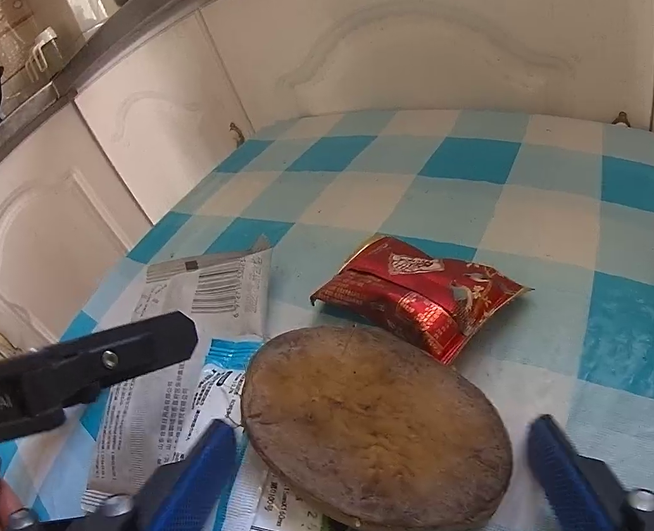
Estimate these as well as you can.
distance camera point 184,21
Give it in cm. 35.8cm.
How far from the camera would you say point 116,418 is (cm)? Somewhere near 15.4cm.
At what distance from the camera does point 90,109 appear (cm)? I'd say 57.8cm.
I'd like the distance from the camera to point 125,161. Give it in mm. That's 650mm.
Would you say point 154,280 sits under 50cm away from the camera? Yes.
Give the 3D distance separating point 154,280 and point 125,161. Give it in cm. Approximately 55.4cm.
